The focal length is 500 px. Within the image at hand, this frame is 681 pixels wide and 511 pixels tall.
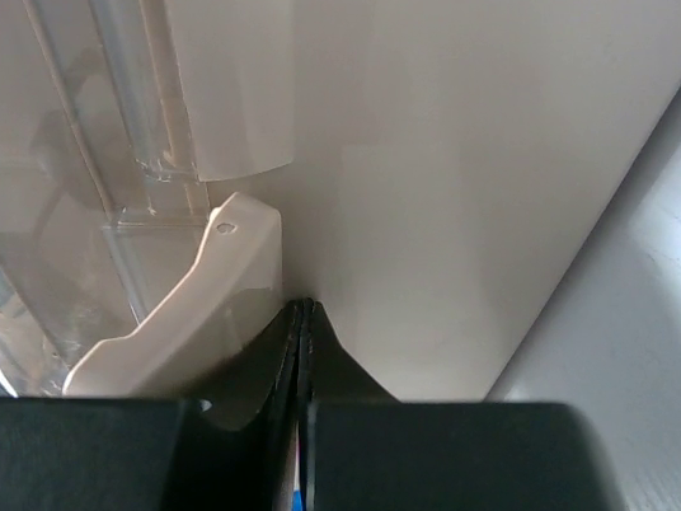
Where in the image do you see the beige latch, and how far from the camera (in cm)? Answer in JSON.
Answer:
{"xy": [195, 313], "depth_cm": 8.8}

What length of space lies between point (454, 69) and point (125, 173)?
0.077 metres

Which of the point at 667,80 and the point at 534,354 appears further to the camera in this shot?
the point at 534,354

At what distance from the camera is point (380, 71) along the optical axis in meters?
0.106

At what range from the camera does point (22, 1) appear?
0.087 metres

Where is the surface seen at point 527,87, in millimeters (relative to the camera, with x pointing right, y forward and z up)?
(42, 111, 38)

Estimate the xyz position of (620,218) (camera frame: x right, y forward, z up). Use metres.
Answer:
(0.077, 0.138, 0.010)

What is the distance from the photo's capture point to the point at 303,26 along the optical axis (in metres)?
0.096

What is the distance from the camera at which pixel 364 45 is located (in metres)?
0.102

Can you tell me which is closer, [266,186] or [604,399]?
[266,186]

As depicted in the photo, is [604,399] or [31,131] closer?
[31,131]

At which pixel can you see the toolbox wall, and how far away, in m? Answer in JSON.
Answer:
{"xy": [454, 134], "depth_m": 0.118}

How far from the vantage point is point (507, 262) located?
14.9 centimetres

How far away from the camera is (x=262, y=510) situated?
6.1 centimetres

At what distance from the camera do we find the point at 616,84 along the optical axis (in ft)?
0.366

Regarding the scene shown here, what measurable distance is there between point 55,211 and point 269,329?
0.205ft

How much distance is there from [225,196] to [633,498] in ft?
0.418

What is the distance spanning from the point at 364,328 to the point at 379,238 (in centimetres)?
4.2

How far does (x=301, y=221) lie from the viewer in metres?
0.130
